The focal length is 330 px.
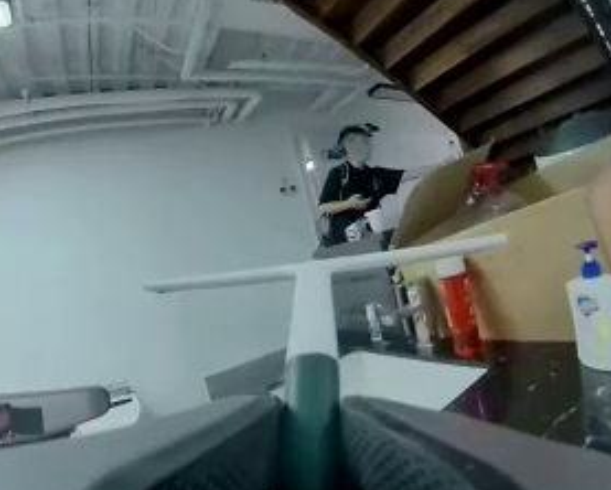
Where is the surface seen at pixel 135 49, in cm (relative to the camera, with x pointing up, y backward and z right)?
(144.7, -210.0, -127.1)

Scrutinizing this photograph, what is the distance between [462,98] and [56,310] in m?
3.353

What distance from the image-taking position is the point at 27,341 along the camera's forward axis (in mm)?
1948

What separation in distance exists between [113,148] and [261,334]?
2.004 metres

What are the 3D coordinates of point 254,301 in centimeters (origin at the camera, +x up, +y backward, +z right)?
(-48.8, -283.4, -43.8)

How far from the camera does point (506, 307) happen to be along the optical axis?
0.628 m

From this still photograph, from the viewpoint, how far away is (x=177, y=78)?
253.6cm

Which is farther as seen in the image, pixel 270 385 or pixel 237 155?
pixel 237 155

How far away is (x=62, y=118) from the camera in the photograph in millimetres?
1979

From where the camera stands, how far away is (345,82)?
9.874 feet

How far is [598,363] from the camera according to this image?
15.69 inches

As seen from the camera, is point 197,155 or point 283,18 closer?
point 283,18

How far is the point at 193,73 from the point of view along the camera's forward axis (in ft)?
7.051

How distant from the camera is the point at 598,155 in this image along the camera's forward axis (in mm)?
788

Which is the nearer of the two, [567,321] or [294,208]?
[567,321]

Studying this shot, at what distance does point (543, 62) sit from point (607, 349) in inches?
89.86

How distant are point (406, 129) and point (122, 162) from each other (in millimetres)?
3309

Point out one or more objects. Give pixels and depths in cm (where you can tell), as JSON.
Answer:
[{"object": "squeegee handle", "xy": [305, 488], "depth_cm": 9.2}, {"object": "blade", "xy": [331, 265]}]
